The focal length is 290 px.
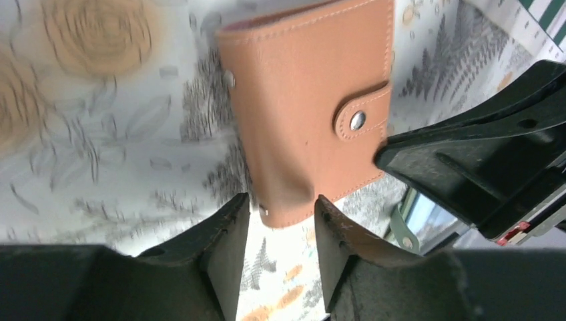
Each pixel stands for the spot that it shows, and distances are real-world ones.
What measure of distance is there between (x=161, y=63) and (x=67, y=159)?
45 millimetres

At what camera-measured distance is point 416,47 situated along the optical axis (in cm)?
17.4

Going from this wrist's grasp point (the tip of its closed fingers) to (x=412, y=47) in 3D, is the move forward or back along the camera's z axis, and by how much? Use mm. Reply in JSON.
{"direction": "forward", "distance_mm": 23}

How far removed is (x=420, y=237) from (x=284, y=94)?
40.0 centimetres

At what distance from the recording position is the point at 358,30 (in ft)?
0.373

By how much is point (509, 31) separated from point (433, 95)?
3.63 inches

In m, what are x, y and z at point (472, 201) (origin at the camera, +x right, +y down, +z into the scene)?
(0.116, 0.023, 0.176)

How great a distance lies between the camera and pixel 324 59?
11.1 cm

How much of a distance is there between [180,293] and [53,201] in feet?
0.253

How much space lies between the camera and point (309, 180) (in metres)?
0.143

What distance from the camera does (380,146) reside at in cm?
16.2

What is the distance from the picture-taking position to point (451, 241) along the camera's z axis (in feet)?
1.841

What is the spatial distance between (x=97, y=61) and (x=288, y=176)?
0.277ft

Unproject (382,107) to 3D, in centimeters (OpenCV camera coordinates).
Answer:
(4.9, -2.8, 14.4)

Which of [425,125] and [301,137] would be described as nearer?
[301,137]

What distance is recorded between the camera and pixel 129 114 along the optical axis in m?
0.099

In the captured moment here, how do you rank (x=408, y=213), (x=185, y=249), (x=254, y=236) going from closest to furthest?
(x=185, y=249), (x=254, y=236), (x=408, y=213)

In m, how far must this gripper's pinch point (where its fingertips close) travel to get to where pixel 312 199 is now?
0.017

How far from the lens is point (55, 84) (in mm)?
83

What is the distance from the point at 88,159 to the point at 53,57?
0.114ft

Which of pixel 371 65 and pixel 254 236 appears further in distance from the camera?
pixel 254 236

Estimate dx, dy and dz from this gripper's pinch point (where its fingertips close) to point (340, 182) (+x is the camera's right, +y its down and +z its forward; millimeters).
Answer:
(33, -8, 8)

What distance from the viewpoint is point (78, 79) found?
8.5cm

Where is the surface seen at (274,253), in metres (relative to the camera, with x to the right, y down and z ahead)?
(-0.007, 0.064, 0.206)

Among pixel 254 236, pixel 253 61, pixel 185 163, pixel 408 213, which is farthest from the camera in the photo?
pixel 408 213

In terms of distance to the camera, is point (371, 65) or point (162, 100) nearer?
point (162, 100)

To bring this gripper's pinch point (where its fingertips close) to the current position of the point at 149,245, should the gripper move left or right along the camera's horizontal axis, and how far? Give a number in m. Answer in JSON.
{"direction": "left", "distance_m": 0.062}
